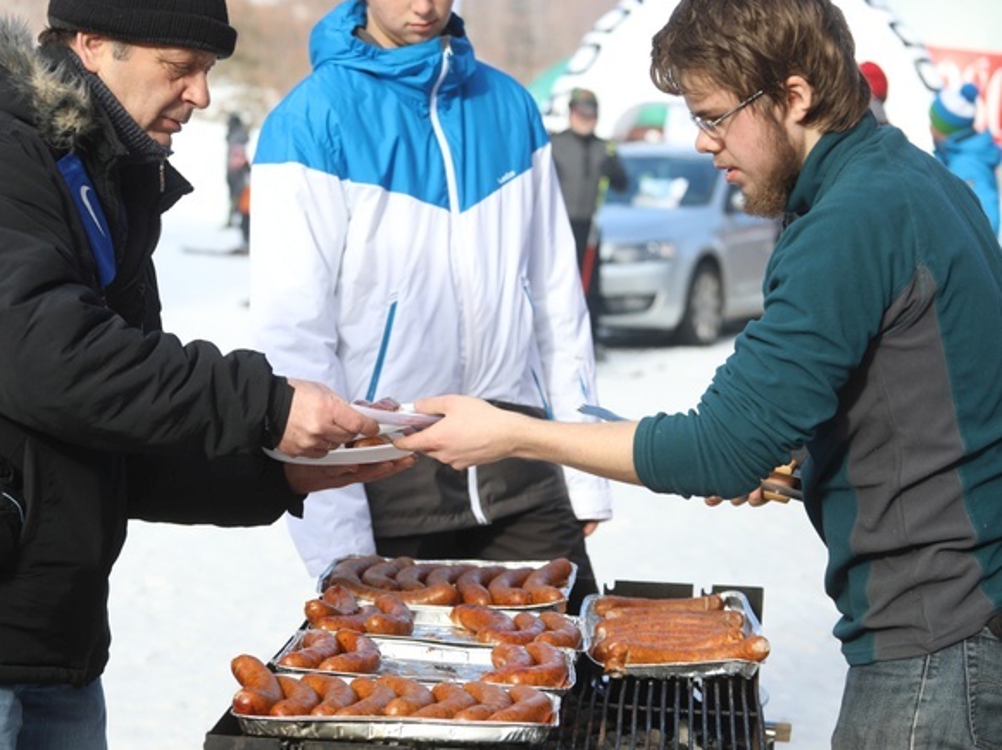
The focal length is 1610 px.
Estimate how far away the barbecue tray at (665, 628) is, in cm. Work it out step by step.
Endpoints: (584, 637), (766, 638)
Real size ≈ 35.9 cm
Size in pixels = √((766 − 584)² + (638 − 637)²) = 182 px
Distance from the camera = focal length × real size / size in pixels = 1610 × 35.9 / 182 = 317.6 cm
